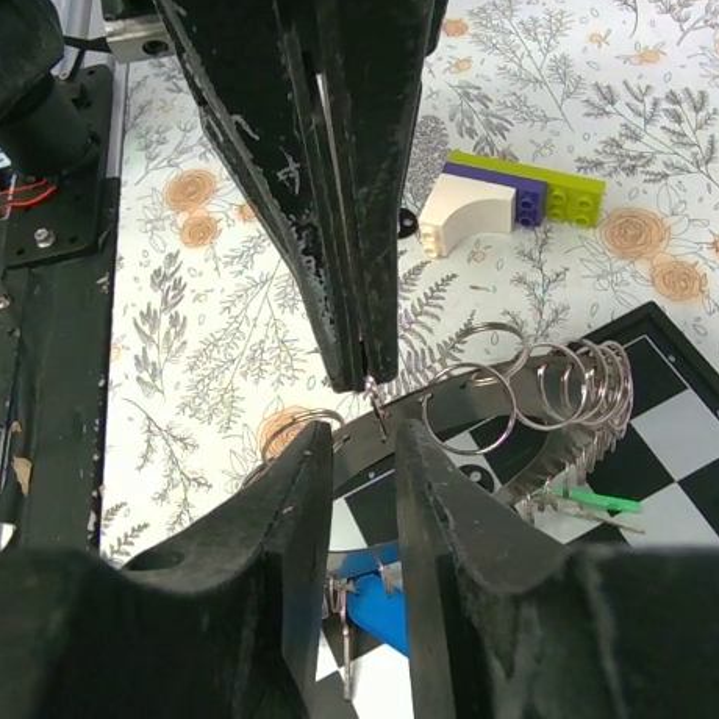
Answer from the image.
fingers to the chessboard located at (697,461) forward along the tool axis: 0.082 meters
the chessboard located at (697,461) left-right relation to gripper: right
